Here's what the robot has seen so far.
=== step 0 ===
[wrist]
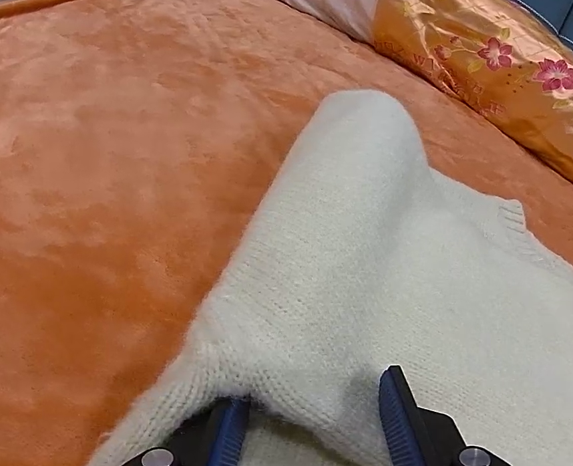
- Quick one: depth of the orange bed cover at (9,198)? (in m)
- ~0.131 metres
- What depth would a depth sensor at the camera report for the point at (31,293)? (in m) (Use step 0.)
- ~0.109 metres
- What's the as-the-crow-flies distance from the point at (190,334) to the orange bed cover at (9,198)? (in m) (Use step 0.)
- ~0.092 metres
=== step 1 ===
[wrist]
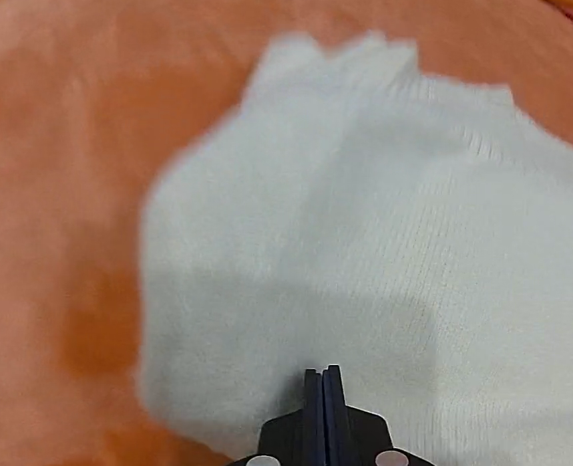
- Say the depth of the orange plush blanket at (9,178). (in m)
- ~0.169 metres
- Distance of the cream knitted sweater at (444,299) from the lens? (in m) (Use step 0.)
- ~0.160 metres
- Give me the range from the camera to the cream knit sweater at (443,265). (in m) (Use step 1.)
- ~0.150 metres
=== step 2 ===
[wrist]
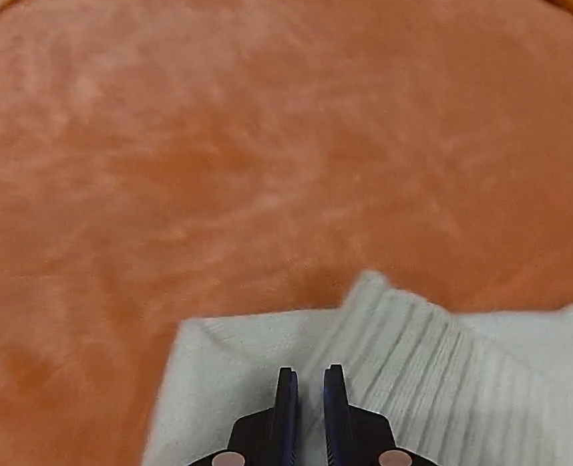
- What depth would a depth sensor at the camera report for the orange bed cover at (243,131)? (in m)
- ~0.207 metres
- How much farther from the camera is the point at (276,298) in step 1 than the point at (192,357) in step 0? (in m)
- 0.033 metres
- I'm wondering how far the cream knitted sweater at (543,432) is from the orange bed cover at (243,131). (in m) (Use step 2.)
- ~0.198 metres
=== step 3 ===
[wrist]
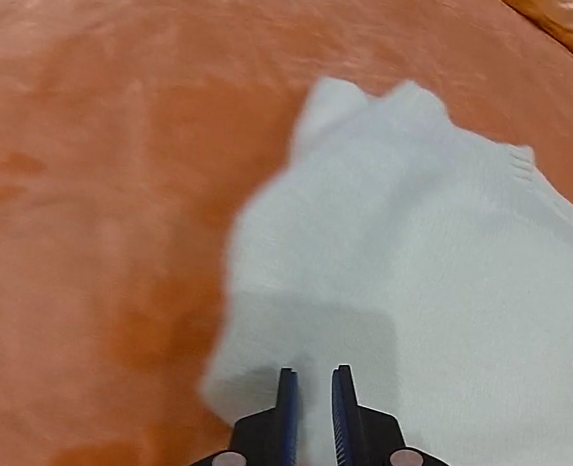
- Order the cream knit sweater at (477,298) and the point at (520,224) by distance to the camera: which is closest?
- The cream knit sweater at (477,298)
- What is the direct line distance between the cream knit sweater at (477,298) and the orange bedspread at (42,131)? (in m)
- ~0.245 metres
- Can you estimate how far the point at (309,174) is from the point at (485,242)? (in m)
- ~0.100 metres
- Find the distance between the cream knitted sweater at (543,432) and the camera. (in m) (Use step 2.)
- ~0.131 metres
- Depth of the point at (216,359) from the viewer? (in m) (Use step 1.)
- ~0.123 metres
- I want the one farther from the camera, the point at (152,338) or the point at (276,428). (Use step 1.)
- The point at (152,338)
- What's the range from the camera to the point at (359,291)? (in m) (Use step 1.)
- ~0.139 metres
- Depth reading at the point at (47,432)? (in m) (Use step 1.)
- ~0.113 metres
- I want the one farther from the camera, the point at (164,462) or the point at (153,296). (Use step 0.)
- The point at (153,296)
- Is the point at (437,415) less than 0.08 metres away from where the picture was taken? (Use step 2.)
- No
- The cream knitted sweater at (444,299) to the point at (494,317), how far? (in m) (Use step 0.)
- ~0.030 metres
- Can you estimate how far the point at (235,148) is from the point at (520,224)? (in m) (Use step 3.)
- ~0.172 metres
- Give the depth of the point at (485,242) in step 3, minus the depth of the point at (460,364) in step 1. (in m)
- 0.065 metres
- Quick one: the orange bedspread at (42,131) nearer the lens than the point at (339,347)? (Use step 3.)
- No
